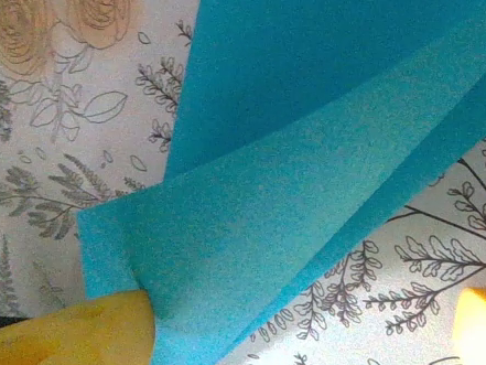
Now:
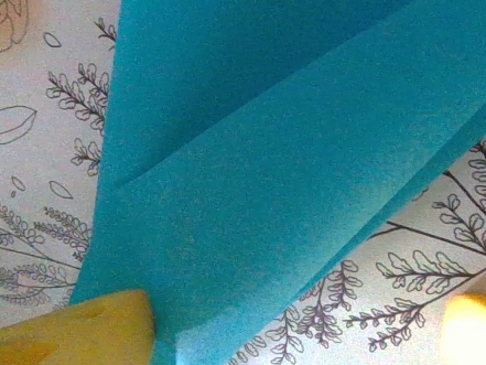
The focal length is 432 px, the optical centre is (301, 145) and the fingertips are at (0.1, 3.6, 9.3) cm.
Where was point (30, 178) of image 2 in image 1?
[116, 152]
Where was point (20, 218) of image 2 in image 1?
[106, 186]
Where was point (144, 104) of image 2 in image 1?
[207, 102]
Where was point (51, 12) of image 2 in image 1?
[145, 16]
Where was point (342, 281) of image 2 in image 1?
[363, 261]
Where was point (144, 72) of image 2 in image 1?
[209, 75]
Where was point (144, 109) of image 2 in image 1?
[207, 107]
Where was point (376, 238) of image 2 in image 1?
[394, 221]
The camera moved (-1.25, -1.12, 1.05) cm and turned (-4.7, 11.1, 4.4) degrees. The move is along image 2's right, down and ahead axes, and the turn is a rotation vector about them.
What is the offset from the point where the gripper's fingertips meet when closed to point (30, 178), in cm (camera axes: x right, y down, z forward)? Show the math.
In image 1: (116, 152)
Lens distortion: small
Corrected for the turn = (116, 152) rotated by (4.7, -11.1, -4.4) degrees = (6, 135)
Parallax in y = 135 - 178 = -43 px
Pixels from centre = 135 - 145 = -10 px
Depth = (focal length * move down - pixels from centre * move ahead) / parallax = (432 * (-1.12) - (-10) * 1.05) / (-43) = (-483.84 - (-10.5)) / (-43) = -473.34 / (-43) = 11.0 cm
Right of the camera = (x - centre x) * depth / focal length = (30 - 301) * 11.0 / 432 = -6.9 cm
Down from the camera = (y - centre y) * depth / focal length = (178 - 145) * 11.0 / 432 = 0.8 cm
From the fingertips = (right, down, depth) - fingertips = (-6.9, 0.8, 11.0) - (0.1, 3.6, 9.3) = (-7.0, -2.8, 1.7) cm
Between the fingers? no
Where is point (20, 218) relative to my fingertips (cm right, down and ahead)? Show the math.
In image 1: (106, 186)
Lens distortion: small
Corrected for the turn = (106, 186) rotated by (4.7, -11.1, -4.4) degrees = (-1, 173)
Parallax in y = 173 - 218 = -45 px
Pixels from centre = 173 - 145 = 28 px
Depth = (focal length * move down - pixels from centre * move ahead) / parallax = (432 * (-1.12) - 28 * 1.05) / (-45) = (-483.84 - 29.4) / (-45) = -513.24 / (-45) = 11.4 cm
Right of the camera = (x - centre x) * depth / focal length = (20 - 301) * 11.4 / 432 = -7.4 cm
Down from the camera = (y - centre y) * depth / focal length = (218 - 145) * 11.4 / 432 = 1.9 cm
From the fingertips = (right, down, depth) - fingertips = (-7.4, 1.9, 11.4) - (0.1, 3.6, 9.3) = (-7.5, -1.7, 2.1) cm
Between the fingers? no
